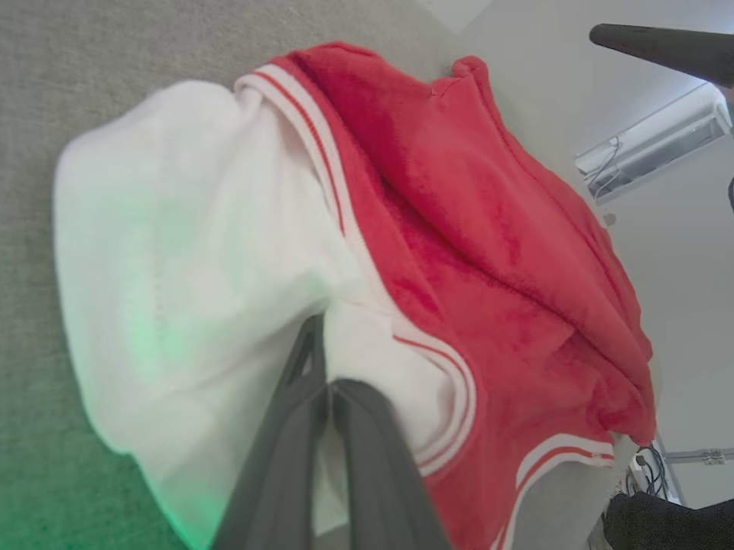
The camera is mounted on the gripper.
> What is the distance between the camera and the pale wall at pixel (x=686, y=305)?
approximately 128 cm
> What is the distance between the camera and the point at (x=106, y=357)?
approximately 7 cm
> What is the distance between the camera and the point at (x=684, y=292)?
approximately 130 cm
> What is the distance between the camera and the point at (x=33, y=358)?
approximately 6 cm
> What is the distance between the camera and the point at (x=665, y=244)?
approximately 138 cm
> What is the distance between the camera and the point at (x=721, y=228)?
approximately 128 cm
